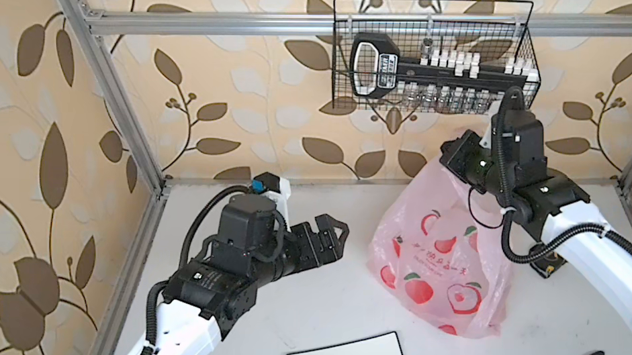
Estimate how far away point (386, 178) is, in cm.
128.3
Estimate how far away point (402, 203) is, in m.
0.971
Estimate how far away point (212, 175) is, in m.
1.267
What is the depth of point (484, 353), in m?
0.936
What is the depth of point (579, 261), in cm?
57.9
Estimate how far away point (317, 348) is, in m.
0.942
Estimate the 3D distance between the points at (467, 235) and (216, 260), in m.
0.472
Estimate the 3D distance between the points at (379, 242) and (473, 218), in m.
0.267
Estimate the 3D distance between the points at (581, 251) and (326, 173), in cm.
78.7
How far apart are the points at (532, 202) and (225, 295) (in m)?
0.384
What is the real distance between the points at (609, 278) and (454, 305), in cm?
39.1
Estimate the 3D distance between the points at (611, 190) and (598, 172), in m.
0.055
